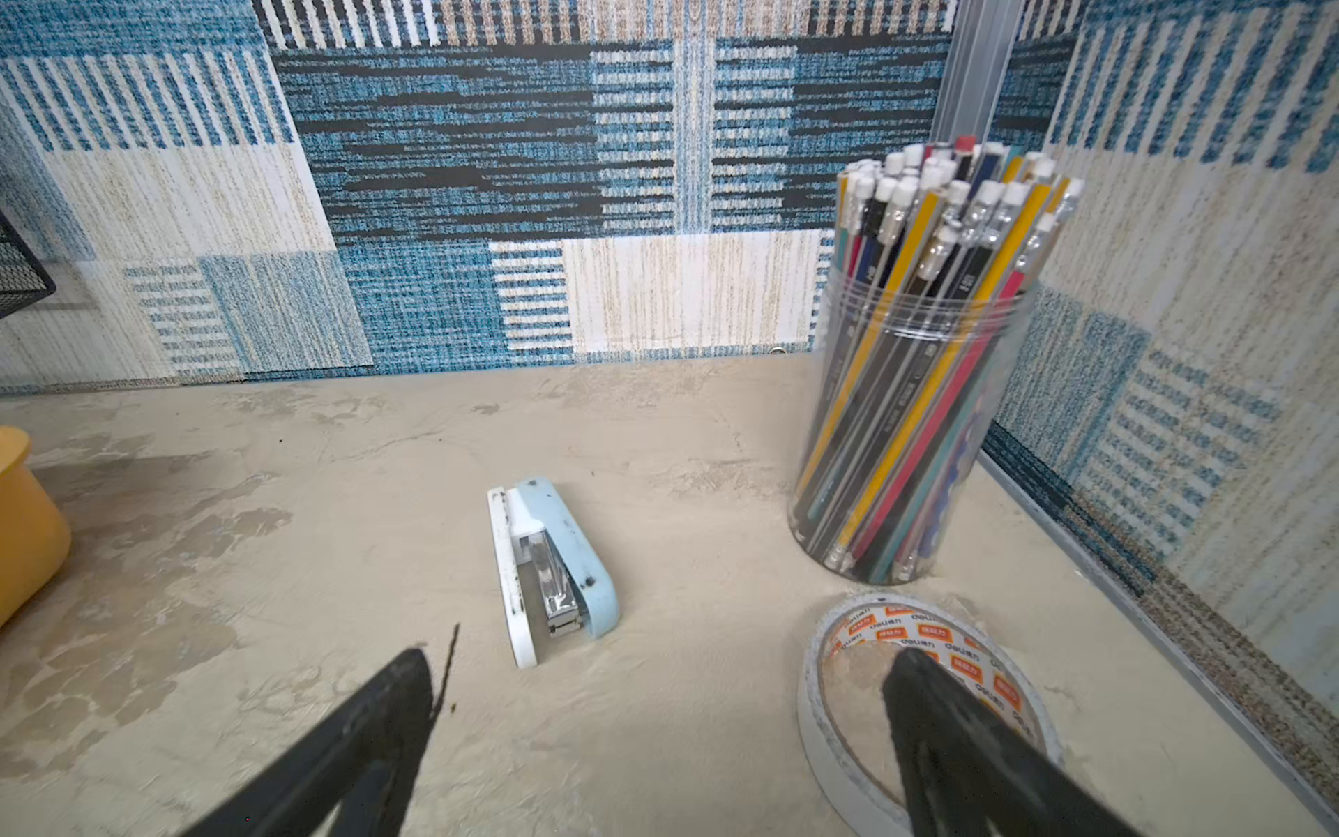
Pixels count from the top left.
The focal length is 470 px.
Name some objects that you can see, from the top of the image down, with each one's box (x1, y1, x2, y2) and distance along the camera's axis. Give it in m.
- pencil: [969, 142, 1008, 197]; 0.169 m
- pencil: [1023, 156, 1056, 185]; 0.166 m
- clear plastic jar: [789, 274, 1034, 585]; 0.202 m
- light blue stapler: [487, 477, 619, 668]; 0.261 m
- white tape roll: [797, 594, 1061, 837]; 0.208 m

